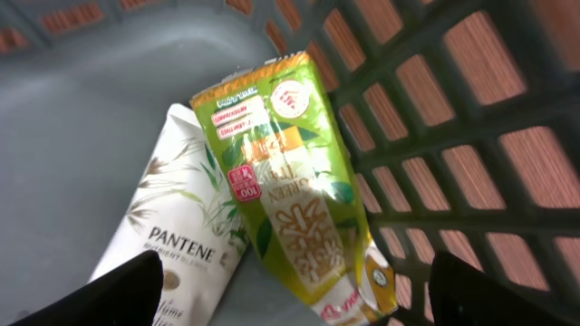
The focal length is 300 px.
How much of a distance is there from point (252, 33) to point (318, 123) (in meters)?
0.093

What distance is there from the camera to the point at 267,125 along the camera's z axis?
113 millimetres

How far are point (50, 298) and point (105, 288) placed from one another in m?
0.117

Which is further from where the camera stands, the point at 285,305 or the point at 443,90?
the point at 285,305

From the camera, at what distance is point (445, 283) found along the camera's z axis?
76 millimetres

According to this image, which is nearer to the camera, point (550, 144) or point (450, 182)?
point (550, 144)

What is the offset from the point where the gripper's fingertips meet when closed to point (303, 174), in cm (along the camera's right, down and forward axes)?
(0.6, -3.0, 2.4)

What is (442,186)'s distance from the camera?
11.4 cm

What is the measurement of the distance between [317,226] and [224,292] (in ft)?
0.260

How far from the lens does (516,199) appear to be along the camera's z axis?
91 millimetres

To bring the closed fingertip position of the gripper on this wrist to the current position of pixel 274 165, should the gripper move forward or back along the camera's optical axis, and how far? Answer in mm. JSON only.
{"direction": "forward", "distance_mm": 23}

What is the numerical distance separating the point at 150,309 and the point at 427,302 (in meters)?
0.083

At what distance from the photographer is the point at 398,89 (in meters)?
0.110

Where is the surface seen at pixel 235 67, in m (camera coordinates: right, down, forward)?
(-0.034, -0.060, 0.182)

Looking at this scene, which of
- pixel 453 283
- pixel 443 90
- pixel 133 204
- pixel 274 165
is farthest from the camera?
pixel 133 204

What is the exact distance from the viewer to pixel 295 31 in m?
0.145

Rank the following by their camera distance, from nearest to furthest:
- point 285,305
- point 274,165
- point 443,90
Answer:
point 443,90, point 274,165, point 285,305

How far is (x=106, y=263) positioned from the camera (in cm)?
13.9

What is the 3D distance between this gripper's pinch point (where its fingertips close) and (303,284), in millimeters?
46

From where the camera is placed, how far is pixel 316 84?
0.111 meters

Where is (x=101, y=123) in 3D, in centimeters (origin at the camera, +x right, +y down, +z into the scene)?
(-10.5, -2.2, 16.1)

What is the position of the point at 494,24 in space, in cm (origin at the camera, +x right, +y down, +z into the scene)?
(5.2, -3.5, 7.4)

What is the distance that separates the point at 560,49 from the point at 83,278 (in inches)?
8.19

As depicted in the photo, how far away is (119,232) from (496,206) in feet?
0.526

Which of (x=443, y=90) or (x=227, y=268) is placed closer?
(x=443, y=90)

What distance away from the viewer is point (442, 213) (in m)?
0.121

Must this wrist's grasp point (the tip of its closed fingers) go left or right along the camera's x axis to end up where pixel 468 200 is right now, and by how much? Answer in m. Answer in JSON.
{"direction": "right", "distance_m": 0.066}
